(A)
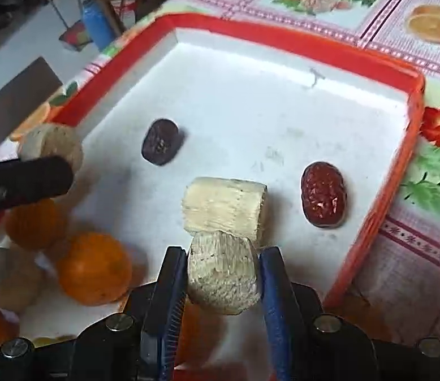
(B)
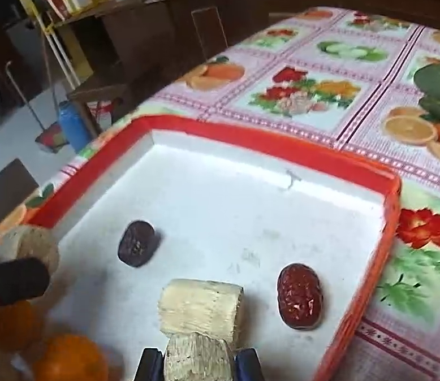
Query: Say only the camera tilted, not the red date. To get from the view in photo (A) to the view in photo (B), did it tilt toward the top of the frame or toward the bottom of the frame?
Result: toward the top of the frame
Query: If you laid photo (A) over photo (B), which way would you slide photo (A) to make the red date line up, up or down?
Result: down
